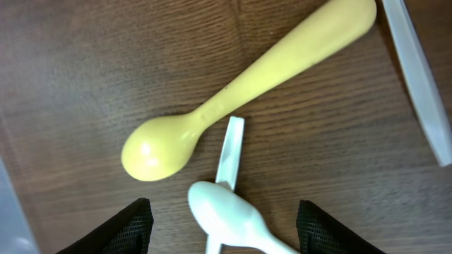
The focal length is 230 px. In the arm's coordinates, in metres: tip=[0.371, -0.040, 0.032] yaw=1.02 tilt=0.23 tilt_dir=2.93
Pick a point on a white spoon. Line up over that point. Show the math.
White spoon: at (229, 219)
Going straight down, the gripper lands at: (229, 171)
Offset right in the image: about 0.001 m
Offset up in the image: about -0.025 m
Image right, in the arm's axes = (cos(yaw), sin(yaw)) = (cos(1.02), sin(1.02)) = (0.523, 0.852)
Image up, in the arm's axes = (-sin(yaw), cos(yaw)) = (-0.852, 0.523)
Move = offset right * image right + offset up * image up = 0.001 * (0.523, 0.852) + (-0.025) * (-0.852, 0.523) = (0.022, -0.012) m
New position = tip + move = (0.371, -0.040) + (0.022, -0.012) = (0.393, -0.052) m
Length of the move = sqrt(0.022^2 + (-0.012)^2) = 0.025 m
Lined up before moving (within 0.02 m)? 0.025 >= 0.02, so no
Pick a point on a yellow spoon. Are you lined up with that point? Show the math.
Yellow spoon: at (159, 145)
Going straight down, the gripper lands at: (229, 171)
Offset right in the image: about -0.037 m
Offset up in the image: about 0.017 m
Image right, in the arm's axes = (cos(yaw), sin(yaw)) = (cos(1.02), sin(1.02)) = (0.523, 0.852)
Image up, in the arm's axes = (-sin(yaw), cos(yaw)) = (-0.852, 0.523)
Move = offset right * image right + offset up * image up = -0.037 * (0.523, 0.852) + 0.017 * (-0.852, 0.523) = (-0.034, -0.023) m
New position = tip + move = (0.371, -0.040) + (-0.034, -0.023) = (0.337, -0.063) m
Length of the move = sqrt((-0.034)^2 + (-0.023)^2) = 0.041 m
Lined up (within 0.02 m)? 0.041 >= 0.02, so no
